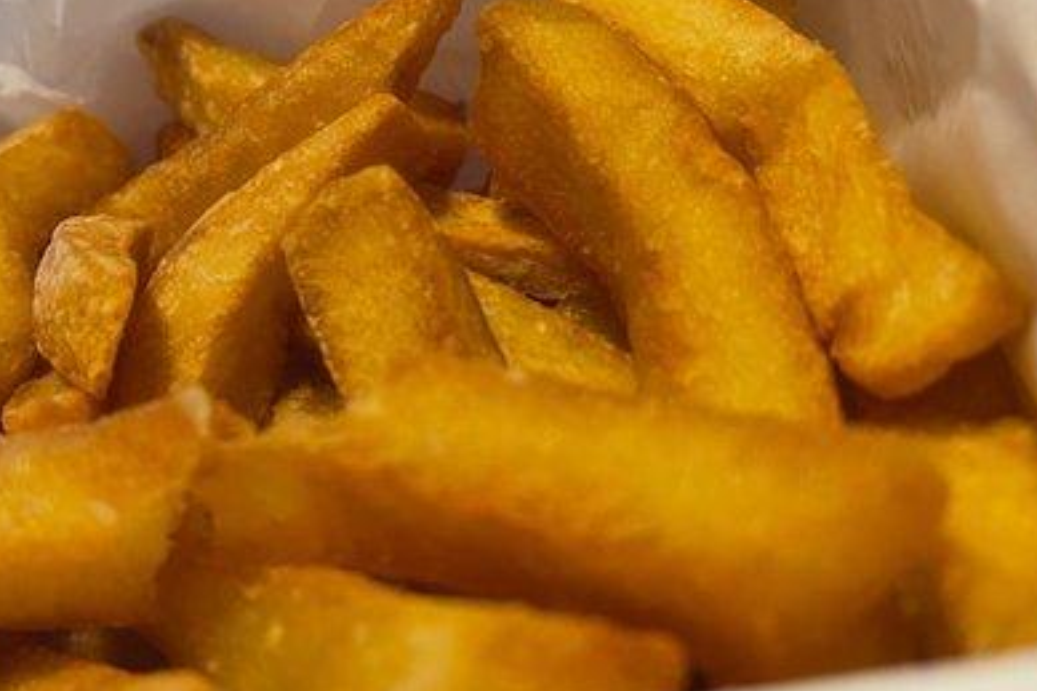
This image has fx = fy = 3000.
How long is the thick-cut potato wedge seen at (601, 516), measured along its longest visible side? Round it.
0.07 meters
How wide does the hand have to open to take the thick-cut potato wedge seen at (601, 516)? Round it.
0.02 meters
